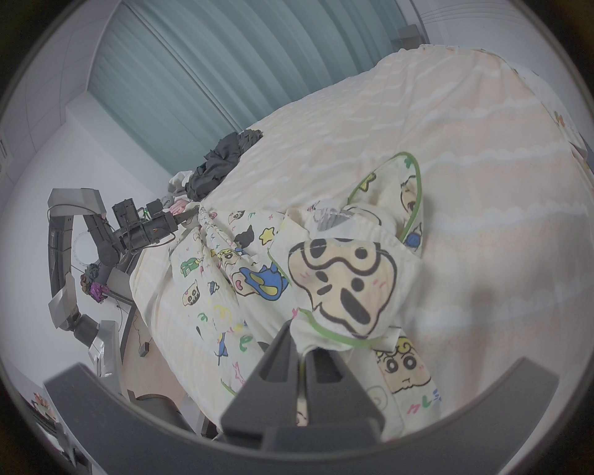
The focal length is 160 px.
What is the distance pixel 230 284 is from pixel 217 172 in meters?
0.505

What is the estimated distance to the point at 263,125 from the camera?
84.5cm

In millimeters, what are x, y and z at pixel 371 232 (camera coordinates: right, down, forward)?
(44, -3, 89)

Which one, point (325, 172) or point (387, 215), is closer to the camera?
point (387, 215)

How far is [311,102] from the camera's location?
2.079 feet

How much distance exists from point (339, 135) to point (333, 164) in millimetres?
97

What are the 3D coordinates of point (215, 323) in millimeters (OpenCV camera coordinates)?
(-88, 93, 150)

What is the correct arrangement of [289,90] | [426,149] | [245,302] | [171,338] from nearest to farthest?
[245,302]
[426,149]
[171,338]
[289,90]

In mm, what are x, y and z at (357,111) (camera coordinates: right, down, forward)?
(141, -292, 294)

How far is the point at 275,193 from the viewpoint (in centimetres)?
26.5

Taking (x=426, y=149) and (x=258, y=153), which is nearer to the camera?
(x=426, y=149)

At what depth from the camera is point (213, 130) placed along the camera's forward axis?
1443 millimetres

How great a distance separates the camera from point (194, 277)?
228 mm

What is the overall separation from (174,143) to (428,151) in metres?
2.516

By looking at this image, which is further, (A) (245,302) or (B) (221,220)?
(B) (221,220)

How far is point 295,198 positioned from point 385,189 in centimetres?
13.5

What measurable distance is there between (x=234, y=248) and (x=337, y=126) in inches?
12.81

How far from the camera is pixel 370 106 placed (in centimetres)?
27.6

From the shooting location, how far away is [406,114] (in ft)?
0.604

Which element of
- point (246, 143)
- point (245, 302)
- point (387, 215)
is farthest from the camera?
point (246, 143)

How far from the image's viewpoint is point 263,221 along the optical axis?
0.192 metres

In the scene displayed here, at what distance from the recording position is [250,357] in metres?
0.105

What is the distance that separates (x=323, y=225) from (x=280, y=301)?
66 millimetres
